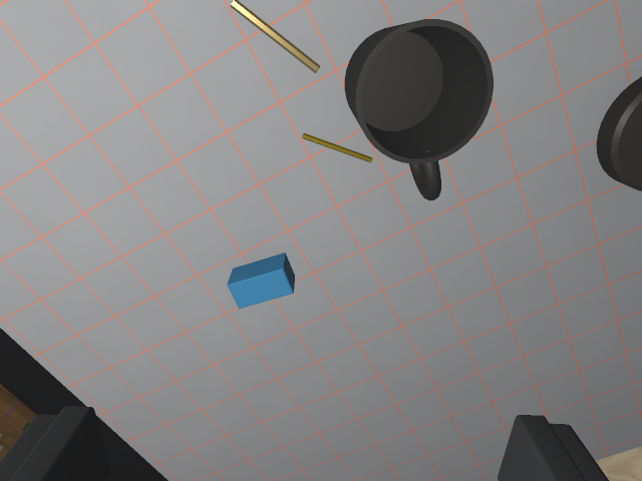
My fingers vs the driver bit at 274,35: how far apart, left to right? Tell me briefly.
2.6 centimetres left, roughly.
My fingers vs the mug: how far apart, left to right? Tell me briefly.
7.7 centimetres right, roughly.
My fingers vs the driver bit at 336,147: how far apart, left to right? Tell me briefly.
1.7 centimetres right, roughly.
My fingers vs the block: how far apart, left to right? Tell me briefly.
4.2 centimetres left, roughly.
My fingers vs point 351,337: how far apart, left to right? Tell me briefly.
3.5 centimetres right, roughly.
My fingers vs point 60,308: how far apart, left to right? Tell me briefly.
23.3 centimetres left, roughly.
